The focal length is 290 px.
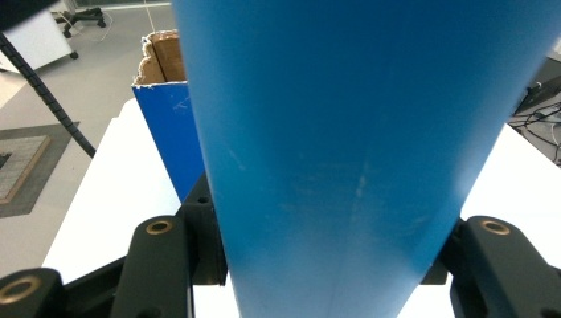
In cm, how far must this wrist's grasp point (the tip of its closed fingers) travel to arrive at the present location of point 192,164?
14.8

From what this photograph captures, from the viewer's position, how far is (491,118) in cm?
4.1

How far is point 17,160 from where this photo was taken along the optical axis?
132.5cm

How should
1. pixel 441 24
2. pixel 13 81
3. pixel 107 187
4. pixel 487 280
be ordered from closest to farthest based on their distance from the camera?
pixel 441 24
pixel 487 280
pixel 107 187
pixel 13 81

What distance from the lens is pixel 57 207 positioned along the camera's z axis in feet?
3.716

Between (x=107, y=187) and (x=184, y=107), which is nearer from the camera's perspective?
(x=184, y=107)

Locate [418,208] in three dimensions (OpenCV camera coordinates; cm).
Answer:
(2.5, 0.9, 5.1)

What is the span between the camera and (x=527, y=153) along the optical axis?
0.380m

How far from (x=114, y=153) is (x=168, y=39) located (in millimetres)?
211

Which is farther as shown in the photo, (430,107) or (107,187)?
(107,187)

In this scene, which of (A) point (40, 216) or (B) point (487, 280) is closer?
(B) point (487, 280)

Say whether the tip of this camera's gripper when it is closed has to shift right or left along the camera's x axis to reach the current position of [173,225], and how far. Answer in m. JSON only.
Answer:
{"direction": "left", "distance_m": 0.035}

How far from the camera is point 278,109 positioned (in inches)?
1.54

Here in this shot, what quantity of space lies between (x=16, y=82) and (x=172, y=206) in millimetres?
2222

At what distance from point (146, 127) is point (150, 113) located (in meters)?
0.252

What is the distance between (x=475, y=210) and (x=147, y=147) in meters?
0.405

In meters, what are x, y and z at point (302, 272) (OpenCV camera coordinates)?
(0.005, 0.025, 0.063)

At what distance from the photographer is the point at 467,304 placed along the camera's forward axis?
0.221 ft

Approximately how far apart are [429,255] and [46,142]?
180.7 cm

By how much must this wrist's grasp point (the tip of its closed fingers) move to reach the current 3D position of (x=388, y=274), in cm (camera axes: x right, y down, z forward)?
(1.6, 1.8, -4.7)

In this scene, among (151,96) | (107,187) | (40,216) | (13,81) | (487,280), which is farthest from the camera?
(13,81)

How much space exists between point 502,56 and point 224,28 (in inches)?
1.34

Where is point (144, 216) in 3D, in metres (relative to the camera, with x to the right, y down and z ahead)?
(-0.145, 0.061, 0.309)

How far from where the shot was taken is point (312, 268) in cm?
6.1

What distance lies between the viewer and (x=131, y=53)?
82.70 inches

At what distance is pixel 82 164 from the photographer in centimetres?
130.1

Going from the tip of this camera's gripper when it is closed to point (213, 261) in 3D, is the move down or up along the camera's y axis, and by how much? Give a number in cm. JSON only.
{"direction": "down", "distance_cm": 2.0}
